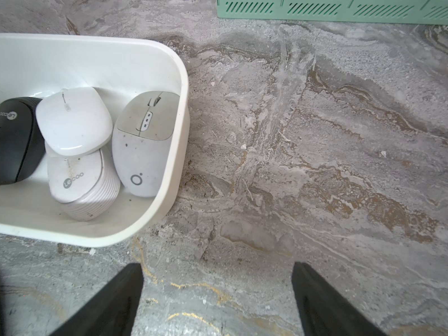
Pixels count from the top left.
in-hand camera vertical offset from the gripper's centerline to the white storage box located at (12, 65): Up by 9 centimetres
the logo located at (12, 114) side relative to gripper (left/right): Left
alignment offset from the gripper's centerline to the white mouse located at (144, 125): Left by 7 centimetres / up by 4 centimetres
the black mouse located at (12, 152) lateral offset from the jaws: Left by 21 centimetres
the logo located at (12, 114) vertical offset from gripper line, tool frame: Up by 4 centimetres
the white storage box approach depth from the jaw tips: 17 centimetres
